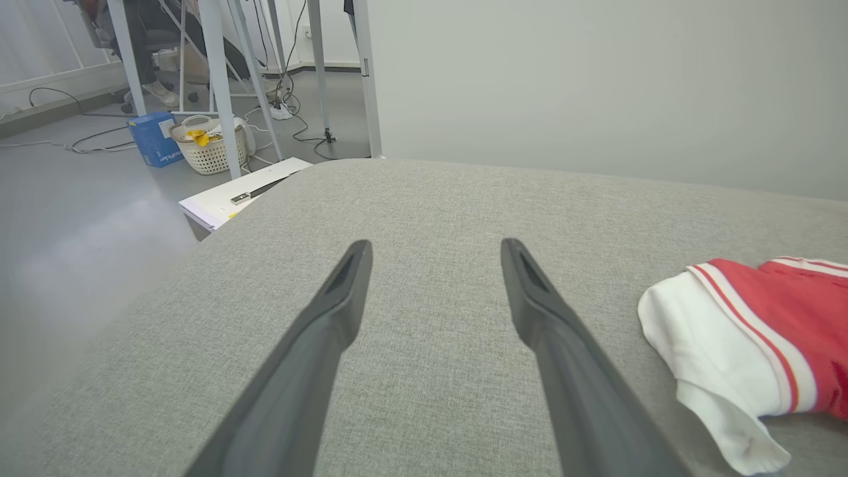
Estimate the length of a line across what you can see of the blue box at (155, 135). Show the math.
Physical size ~ 19.4 cm
Endpoints: (148, 114), (166, 165)
Apparent size = sqrt((166 - 148)**2 + (165 - 114)**2) = 54 px
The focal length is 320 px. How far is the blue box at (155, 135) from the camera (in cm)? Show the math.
Depth = focal length * physical size / apparent size = 320 * 19.4 / 54 = 115.0 cm
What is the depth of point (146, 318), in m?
0.235
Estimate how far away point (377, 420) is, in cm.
16.9
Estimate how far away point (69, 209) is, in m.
1.002
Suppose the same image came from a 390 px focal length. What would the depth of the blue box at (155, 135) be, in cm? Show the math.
Depth = focal length * physical size / apparent size = 390 * 19.4 / 54 = 140.1 cm
